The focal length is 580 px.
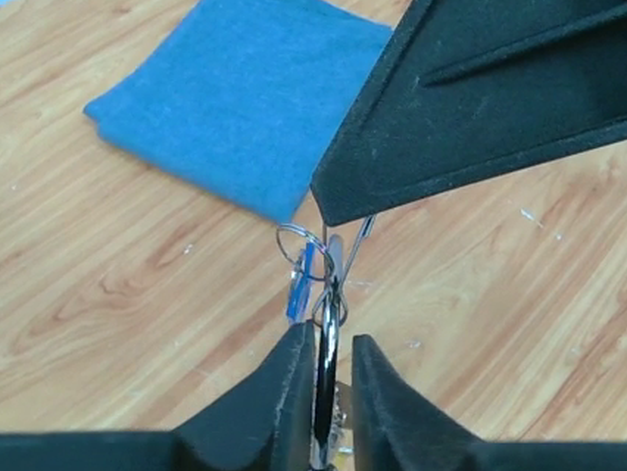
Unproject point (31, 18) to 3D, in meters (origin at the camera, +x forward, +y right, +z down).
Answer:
(0.595, -0.282, -0.217)

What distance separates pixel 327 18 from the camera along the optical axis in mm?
571

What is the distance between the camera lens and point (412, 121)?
0.408 feet

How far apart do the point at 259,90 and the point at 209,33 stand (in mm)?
91

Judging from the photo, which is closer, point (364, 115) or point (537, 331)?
point (364, 115)

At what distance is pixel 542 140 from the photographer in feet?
0.41

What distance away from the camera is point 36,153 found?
20.21 inches

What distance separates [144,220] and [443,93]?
1.300 ft

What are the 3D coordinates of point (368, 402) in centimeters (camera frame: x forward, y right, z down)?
(9.3, 0.9, 2.8)

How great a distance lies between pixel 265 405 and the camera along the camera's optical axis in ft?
0.30

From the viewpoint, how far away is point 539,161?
0.12 meters

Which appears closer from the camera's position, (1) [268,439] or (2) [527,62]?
(1) [268,439]

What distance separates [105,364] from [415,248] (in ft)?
0.84

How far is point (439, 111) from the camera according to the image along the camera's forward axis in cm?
12.4

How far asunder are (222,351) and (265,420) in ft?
1.16

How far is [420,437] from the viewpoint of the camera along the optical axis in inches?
3.05

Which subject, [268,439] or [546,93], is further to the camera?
[546,93]
